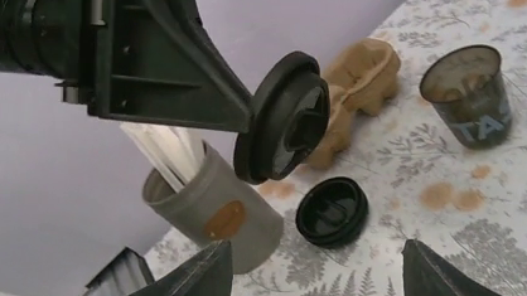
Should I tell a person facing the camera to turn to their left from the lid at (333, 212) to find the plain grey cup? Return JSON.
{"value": "no"}
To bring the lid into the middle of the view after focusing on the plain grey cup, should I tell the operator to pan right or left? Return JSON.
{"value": "right"}
